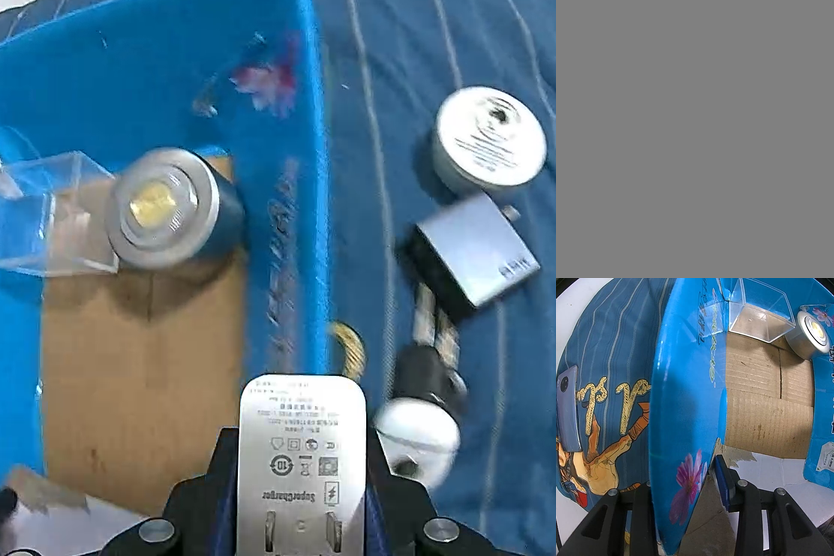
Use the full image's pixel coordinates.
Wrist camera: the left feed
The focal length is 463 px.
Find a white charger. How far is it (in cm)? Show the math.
Pixel: (303, 482)
Opposite edges: (237, 483), (365, 486)
Span in pixels = sqrt((365 - 237)^2 + (486 - 483)^2) = 128 px
True span: about 2.8 cm
Distance = focal length * true span / span in pixels = 463 * 2.8 / 128 = 10.1 cm
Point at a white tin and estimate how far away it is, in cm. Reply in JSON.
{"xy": [490, 140], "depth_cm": 25.0}
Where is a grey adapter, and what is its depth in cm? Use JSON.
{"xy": [477, 256], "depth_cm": 23.8}
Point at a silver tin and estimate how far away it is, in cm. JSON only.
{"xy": [165, 208], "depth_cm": 23.0}
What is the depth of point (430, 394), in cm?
24.9
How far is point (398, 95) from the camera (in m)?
0.284
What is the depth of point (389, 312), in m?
0.266
